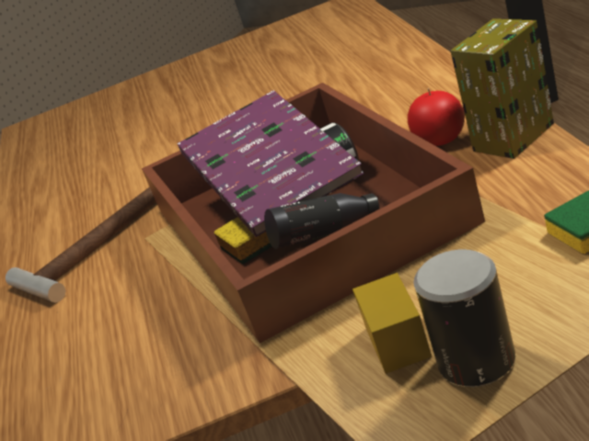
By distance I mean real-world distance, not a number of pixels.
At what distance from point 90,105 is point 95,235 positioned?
608 millimetres

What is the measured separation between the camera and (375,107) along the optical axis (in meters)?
1.396

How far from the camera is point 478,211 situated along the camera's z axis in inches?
40.69

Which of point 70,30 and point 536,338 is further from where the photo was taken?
point 70,30

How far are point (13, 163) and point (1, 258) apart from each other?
0.367 metres

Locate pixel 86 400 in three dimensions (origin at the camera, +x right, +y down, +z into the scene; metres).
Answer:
(-0.230, 0.199, 0.991)

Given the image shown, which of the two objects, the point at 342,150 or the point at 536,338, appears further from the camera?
the point at 342,150

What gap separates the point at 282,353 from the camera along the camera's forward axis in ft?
3.126

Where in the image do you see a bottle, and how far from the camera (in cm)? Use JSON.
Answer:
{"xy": [316, 218], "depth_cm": 103.2}

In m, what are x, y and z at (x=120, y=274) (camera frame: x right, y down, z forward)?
(-0.234, 0.072, 1.201)

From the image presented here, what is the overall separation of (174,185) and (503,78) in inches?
19.28

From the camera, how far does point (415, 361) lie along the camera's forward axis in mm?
876

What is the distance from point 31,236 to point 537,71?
2.574 ft

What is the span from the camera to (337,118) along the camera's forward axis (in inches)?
51.92

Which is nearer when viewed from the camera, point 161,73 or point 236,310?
point 236,310

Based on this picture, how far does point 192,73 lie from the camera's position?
70.24 inches

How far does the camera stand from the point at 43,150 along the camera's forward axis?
167.5 centimetres

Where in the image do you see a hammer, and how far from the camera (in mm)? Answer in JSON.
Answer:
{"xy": [77, 252], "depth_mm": 1250}

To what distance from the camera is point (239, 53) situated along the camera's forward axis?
1796mm
